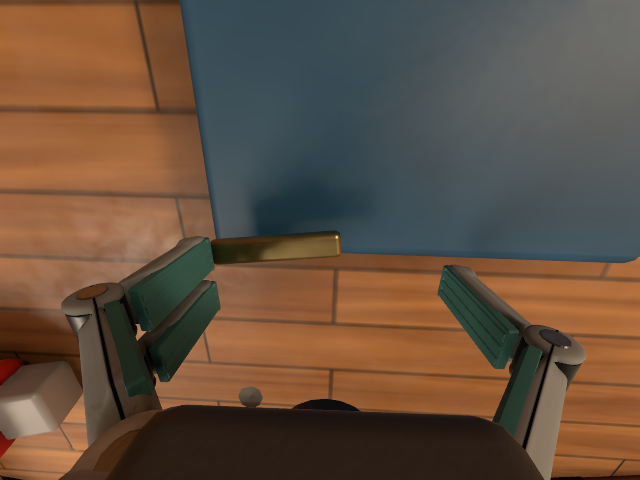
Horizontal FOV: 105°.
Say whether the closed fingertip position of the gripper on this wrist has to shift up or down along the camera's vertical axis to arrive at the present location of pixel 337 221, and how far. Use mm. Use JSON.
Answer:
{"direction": "up", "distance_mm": 31}

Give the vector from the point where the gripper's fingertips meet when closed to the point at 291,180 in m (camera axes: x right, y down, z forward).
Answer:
(-0.019, -0.053, 0.004)

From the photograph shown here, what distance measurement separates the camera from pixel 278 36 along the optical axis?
0.365 feet

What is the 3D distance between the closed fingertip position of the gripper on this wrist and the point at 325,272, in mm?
82

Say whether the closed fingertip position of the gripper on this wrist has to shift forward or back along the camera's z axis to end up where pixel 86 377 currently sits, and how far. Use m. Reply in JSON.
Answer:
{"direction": "back", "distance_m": 0.075}

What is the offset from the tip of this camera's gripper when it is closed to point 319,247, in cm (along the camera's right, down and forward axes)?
(-0.4, -1.6, -0.8)

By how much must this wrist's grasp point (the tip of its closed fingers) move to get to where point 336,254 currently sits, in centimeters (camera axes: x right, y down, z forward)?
(0.5, -1.2, -0.7)

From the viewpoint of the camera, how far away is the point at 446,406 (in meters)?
0.268

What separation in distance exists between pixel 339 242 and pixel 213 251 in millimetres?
66

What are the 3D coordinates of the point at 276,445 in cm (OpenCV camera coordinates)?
(-0.3, 1.5, 1.8)

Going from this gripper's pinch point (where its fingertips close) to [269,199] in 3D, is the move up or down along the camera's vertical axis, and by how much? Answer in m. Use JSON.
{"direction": "up", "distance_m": 0.043}

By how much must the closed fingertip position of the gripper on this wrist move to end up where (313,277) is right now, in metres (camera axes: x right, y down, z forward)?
(-0.009, 0.013, 0.084)

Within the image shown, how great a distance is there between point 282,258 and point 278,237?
0.011m

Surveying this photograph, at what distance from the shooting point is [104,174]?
19.0 cm

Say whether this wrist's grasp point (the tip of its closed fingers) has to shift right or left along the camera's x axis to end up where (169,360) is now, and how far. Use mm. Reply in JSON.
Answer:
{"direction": "left", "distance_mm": 63}

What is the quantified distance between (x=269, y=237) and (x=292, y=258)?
0.053 feet

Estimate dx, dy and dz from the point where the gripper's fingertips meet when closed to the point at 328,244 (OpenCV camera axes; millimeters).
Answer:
(1, -18, -9)

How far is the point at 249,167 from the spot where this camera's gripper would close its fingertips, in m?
0.073

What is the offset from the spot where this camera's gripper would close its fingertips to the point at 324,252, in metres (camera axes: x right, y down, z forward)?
(-0.001, -0.013, -0.007)

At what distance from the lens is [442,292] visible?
0.125 metres
